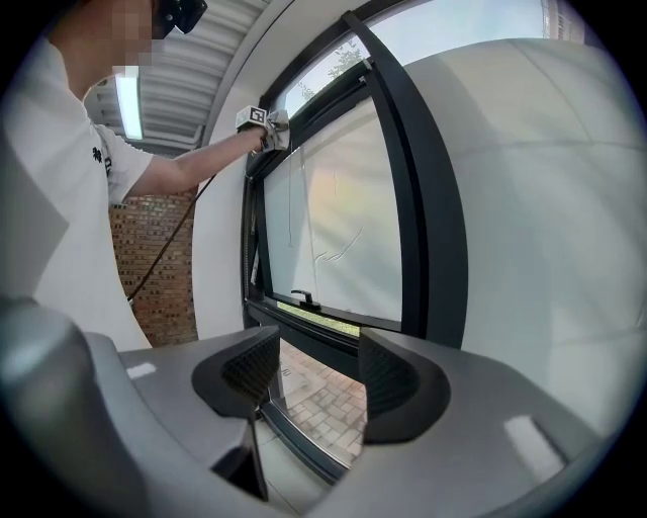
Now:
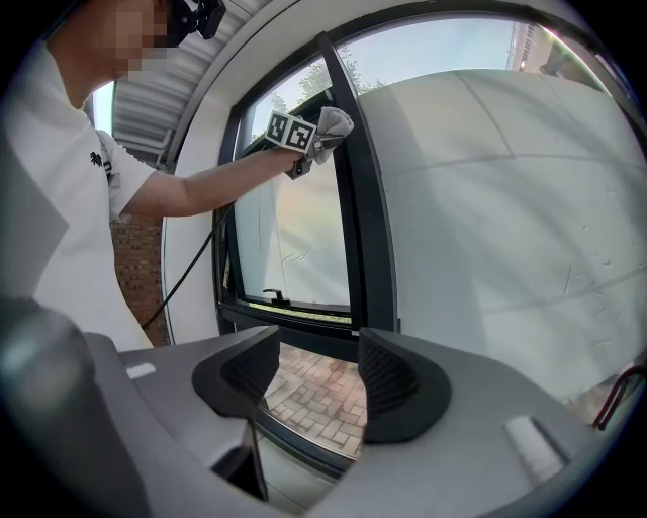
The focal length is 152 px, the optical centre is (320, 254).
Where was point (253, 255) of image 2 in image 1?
[283, 251]
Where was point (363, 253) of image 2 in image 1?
[429, 259]
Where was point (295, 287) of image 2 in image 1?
[328, 291]
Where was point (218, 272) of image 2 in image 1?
[246, 267]
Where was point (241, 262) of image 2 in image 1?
[270, 258]
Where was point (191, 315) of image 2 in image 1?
[216, 309]
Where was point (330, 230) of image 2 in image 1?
[374, 225]
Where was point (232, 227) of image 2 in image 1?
[261, 220]
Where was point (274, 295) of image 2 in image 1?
[303, 298]
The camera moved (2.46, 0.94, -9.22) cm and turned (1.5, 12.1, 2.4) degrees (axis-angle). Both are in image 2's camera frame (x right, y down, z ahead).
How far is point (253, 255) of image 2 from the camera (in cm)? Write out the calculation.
Same point in image 1: (283, 251)
Lens distortion: small
Corrected for the turn = (283, 251) rotated by (-1.5, -12.1, -2.4) degrees = (247, 257)
Shift in x = 247 − 253 = -6 px, too small to triangulate
Estimated depth ≈ 77.8 cm
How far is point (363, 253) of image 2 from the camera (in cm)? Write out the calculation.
Same point in image 1: (429, 259)
Lens distortion: too large to triangulate
Estimated depth ≈ 32.2 cm
